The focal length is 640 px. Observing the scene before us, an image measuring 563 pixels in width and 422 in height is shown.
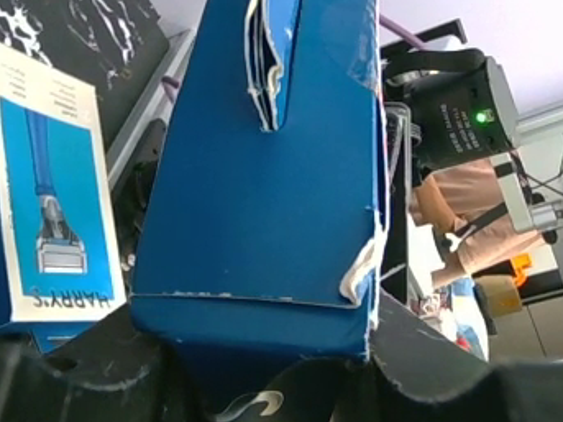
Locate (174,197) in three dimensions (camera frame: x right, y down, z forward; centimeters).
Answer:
(-1.6, -0.2, 9.7)

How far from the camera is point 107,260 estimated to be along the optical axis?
45.9cm

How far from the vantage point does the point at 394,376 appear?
7.0cm

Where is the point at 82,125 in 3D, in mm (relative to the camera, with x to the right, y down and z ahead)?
(-149, -64, 478)

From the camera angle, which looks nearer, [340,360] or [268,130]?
[340,360]

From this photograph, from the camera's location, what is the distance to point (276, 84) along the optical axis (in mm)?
104

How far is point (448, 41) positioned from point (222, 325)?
583 millimetres

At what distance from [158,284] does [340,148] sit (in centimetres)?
3.5

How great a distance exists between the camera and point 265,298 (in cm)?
8.7

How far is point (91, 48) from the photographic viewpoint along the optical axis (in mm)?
585

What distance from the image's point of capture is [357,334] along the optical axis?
0.280 feet

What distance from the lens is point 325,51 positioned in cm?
11.5

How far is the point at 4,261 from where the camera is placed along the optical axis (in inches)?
14.54

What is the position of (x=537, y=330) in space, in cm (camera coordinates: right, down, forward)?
(175.3, 81.6, 441.8)

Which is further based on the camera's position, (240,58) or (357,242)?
(240,58)

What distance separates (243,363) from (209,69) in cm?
5.2

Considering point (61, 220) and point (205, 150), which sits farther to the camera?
point (61, 220)

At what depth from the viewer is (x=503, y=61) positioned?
81.5 centimetres

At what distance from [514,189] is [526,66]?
227mm

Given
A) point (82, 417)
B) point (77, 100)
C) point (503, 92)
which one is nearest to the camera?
point (82, 417)

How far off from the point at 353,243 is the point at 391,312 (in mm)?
14

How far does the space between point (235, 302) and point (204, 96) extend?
0.129 feet

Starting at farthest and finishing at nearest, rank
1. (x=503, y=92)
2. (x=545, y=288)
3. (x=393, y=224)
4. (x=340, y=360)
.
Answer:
(x=545, y=288) → (x=503, y=92) → (x=393, y=224) → (x=340, y=360)
